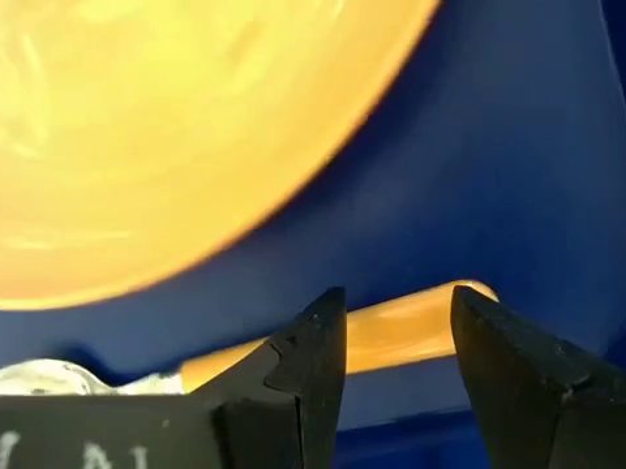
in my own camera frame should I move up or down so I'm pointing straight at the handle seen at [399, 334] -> down
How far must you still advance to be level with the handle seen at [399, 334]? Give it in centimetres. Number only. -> 2
